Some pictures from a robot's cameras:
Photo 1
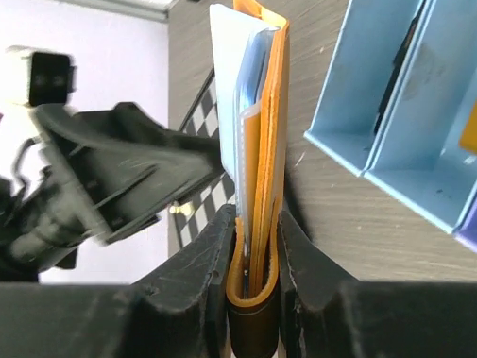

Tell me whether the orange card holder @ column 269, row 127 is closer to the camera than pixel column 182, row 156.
Yes
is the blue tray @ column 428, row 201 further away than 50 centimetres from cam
No
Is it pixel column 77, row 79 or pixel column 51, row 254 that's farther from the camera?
Pixel column 77, row 79
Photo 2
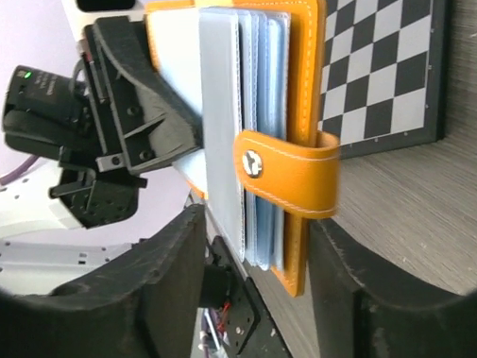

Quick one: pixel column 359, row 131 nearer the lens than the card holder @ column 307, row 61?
No
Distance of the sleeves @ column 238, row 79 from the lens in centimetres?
12.7 centimetres
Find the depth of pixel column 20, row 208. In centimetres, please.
39.3 centimetres
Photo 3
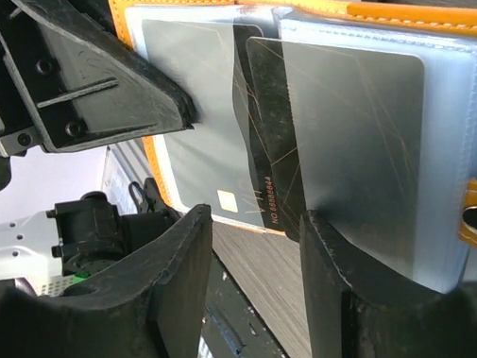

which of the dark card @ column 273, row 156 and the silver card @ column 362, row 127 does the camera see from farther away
The dark card
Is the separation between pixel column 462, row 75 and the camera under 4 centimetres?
No
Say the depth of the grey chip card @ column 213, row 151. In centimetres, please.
16.0 centimetres
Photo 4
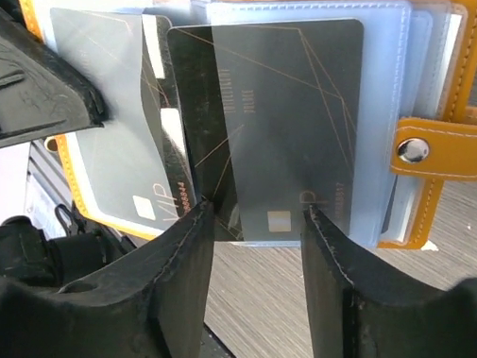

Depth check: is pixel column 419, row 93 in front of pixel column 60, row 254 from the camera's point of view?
Yes
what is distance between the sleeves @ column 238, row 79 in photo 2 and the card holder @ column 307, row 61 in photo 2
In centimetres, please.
2.2 centimetres
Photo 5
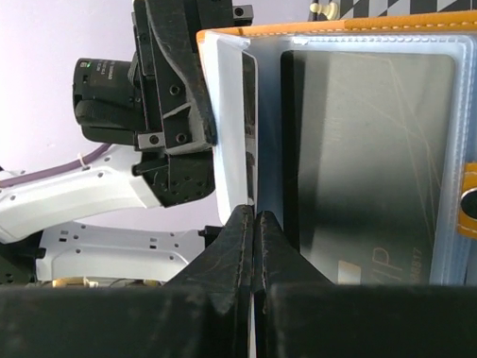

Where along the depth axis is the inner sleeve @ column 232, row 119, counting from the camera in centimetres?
16.4 centimetres
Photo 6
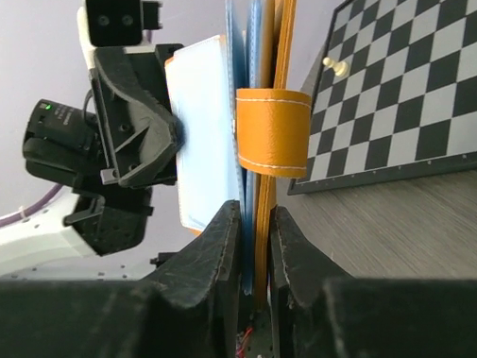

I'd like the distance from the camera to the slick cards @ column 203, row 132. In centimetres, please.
20.5 centimetres
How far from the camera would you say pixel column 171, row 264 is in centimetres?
9.0 centimetres
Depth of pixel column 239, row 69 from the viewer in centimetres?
12.8 centimetres
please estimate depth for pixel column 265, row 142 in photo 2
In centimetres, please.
12.4 centimetres
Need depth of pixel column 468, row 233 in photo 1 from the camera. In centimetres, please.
22.0 centimetres
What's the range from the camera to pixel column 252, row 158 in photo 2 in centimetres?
12.9 centimetres
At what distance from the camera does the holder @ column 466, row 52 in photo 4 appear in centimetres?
10.8 centimetres
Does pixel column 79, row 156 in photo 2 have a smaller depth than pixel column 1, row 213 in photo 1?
No
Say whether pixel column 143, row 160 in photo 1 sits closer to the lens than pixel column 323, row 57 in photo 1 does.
Yes
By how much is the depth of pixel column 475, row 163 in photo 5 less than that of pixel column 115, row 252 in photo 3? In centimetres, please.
39.4 centimetres
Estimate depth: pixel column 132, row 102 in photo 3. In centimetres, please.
16.5 centimetres
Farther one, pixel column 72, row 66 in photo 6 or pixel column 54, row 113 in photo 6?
Pixel column 72, row 66 in photo 6
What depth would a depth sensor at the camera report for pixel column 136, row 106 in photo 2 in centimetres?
26.4 centimetres
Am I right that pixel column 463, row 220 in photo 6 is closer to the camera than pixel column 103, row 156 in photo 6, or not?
Yes
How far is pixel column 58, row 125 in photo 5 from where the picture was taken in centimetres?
74.4 centimetres
